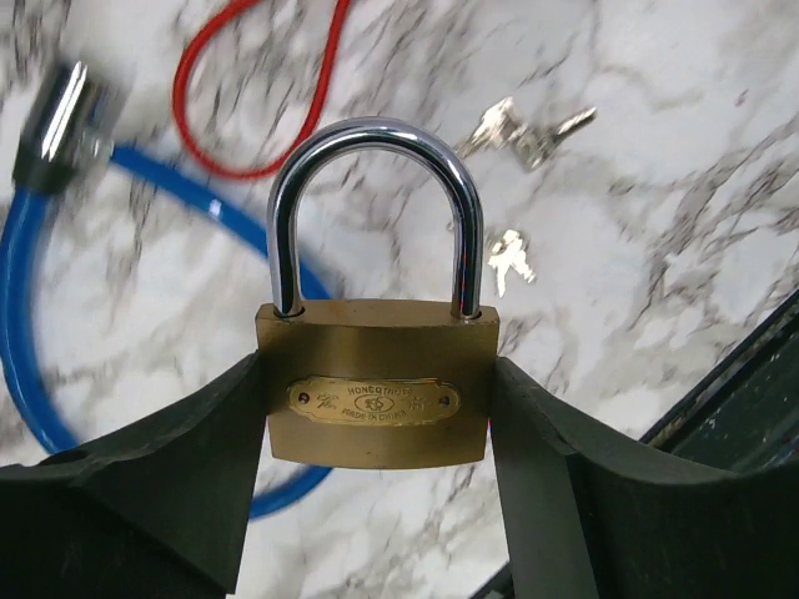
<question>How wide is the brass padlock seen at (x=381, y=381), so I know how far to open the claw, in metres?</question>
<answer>Approx. 0.055 m</answer>
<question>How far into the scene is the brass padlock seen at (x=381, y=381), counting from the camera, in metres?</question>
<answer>Approx. 0.131 m</answer>
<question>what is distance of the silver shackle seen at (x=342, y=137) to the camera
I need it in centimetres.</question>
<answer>Approx. 11.7 cm</answer>
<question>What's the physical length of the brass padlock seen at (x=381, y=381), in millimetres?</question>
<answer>Approx. 94 mm</answer>
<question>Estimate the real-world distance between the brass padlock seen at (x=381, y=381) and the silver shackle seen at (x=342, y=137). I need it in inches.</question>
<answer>Approx. 2.5 in</answer>
